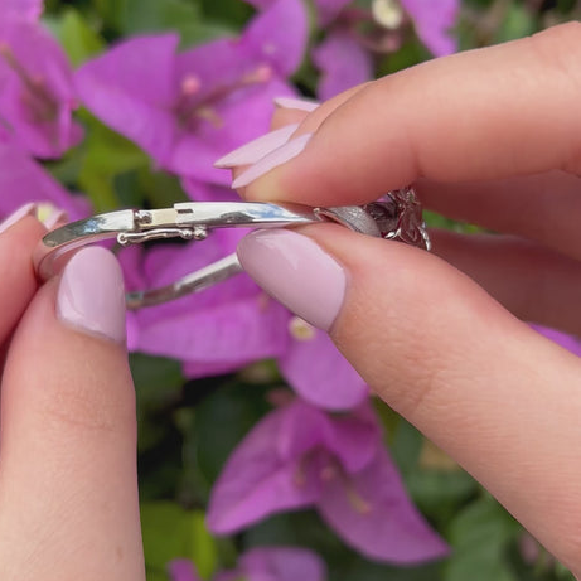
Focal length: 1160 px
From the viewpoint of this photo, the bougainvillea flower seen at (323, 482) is 0.23 meters away.
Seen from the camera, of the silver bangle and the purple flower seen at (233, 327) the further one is the purple flower.
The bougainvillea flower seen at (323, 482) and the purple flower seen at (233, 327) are 0.04 meters apart.
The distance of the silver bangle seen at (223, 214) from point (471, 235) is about 0.08 meters.
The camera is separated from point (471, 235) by 0.22 meters.
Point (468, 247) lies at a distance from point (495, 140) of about 0.05 meters.
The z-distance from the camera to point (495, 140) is 0.17 meters.
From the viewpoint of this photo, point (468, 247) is 0.21 meters away.
